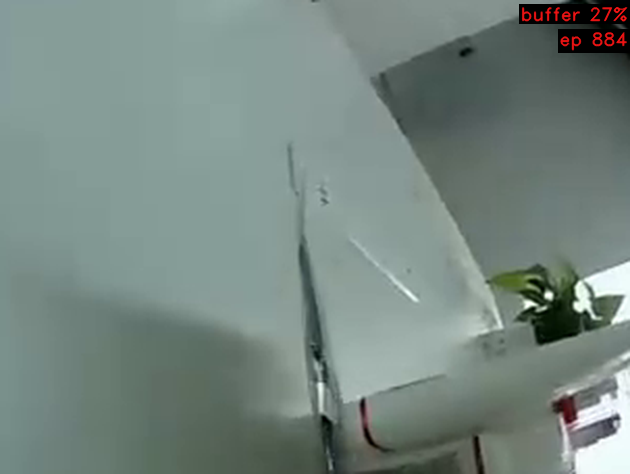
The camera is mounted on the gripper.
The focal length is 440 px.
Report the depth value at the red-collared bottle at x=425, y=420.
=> Approx. 17.1 centimeters.
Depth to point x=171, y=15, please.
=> Approx. 26.5 centimeters.
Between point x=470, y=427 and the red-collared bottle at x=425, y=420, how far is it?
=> Approx. 2.0 centimeters.
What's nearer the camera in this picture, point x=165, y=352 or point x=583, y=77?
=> Point x=165, y=352.
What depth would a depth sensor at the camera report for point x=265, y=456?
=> Approx. 17.4 centimeters.
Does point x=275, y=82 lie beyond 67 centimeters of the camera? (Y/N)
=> N.
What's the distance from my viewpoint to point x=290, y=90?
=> Approx. 42.0 centimeters.
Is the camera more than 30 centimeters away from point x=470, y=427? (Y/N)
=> N.
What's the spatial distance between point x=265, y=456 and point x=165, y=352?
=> Approx. 6.6 centimeters.
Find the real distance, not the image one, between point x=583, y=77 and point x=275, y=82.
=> Approx. 311.1 centimeters.
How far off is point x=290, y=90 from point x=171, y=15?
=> Approx. 17.2 centimeters.
